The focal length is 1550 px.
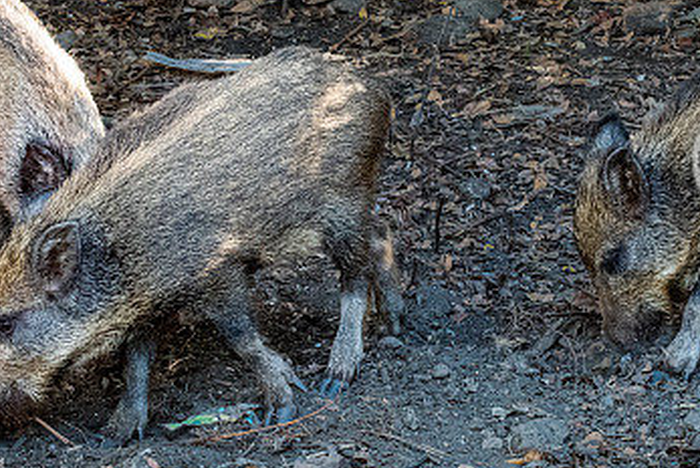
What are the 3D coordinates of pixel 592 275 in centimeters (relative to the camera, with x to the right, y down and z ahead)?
(94, 16, 603)

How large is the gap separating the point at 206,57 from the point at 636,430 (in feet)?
12.4

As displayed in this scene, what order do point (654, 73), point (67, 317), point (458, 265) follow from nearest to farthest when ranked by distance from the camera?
point (67, 317)
point (458, 265)
point (654, 73)

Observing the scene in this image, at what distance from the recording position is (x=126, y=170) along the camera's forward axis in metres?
5.60

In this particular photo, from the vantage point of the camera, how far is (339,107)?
588cm

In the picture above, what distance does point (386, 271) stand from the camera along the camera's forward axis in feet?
20.4

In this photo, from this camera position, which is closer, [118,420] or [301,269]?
[118,420]

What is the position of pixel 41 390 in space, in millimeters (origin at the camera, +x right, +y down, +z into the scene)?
(-1109, 560, 5580)

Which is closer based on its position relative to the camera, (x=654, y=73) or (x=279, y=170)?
(x=279, y=170)

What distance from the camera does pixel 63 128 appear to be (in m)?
6.39

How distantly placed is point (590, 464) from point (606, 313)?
1065 millimetres

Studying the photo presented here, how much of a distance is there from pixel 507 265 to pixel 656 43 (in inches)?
82.5

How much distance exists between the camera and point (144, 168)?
18.3 feet

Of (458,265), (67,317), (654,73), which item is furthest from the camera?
(654,73)

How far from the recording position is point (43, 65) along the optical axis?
21.4ft

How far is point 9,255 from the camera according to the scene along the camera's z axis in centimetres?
553

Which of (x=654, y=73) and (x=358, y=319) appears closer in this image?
(x=358, y=319)

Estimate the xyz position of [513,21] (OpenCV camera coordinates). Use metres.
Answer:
(0.89, -1.15, 8.36)

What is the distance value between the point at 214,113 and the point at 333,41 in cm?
267

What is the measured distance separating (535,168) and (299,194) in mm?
1763

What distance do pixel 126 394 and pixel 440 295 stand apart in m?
1.44

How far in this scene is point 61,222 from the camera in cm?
545

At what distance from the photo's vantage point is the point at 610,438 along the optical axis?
17.1 ft
